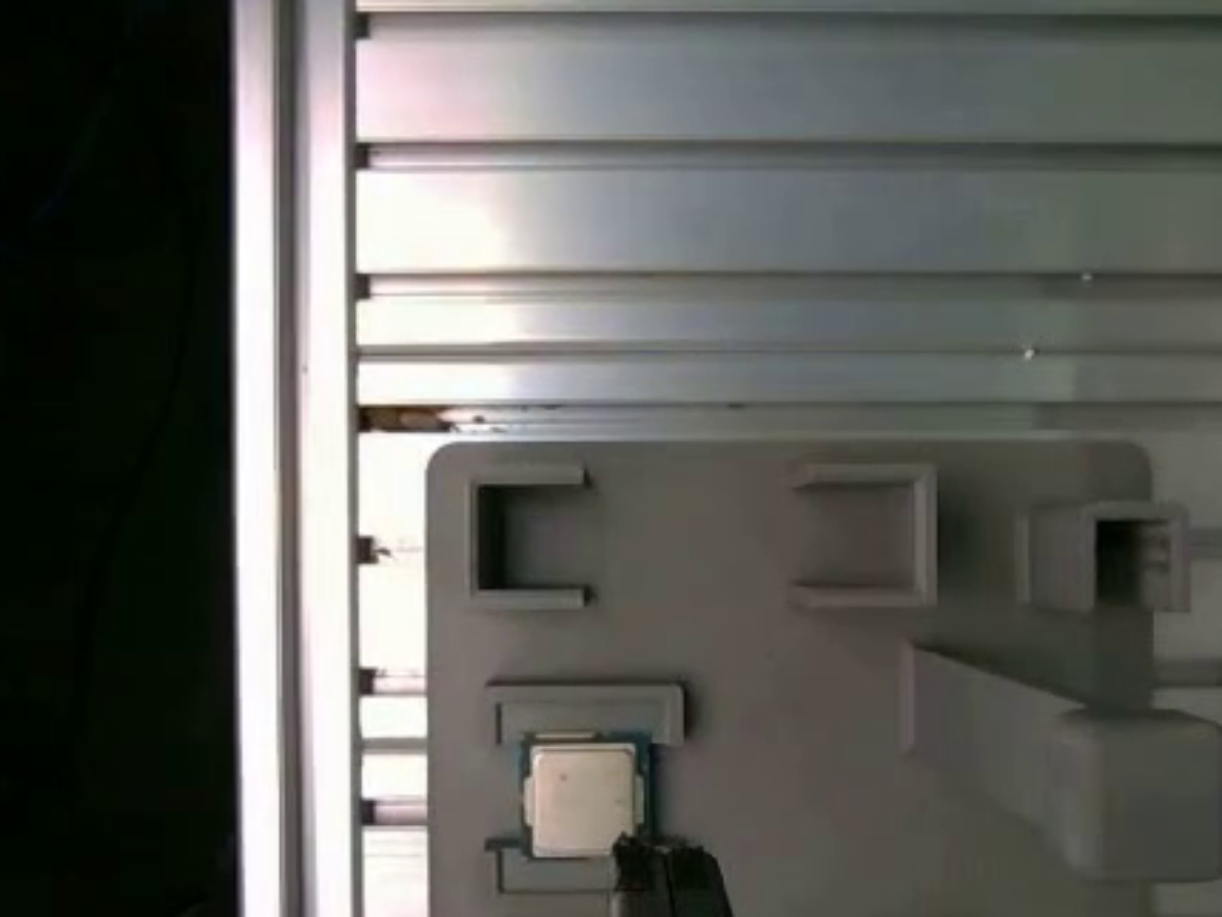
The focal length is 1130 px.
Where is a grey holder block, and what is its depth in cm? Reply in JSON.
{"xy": [1123, 787], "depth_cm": 19.8}
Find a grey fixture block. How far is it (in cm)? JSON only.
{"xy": [915, 479], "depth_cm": 30.0}
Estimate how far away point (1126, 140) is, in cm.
34.3
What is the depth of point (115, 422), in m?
1.182
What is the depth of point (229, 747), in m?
1.185
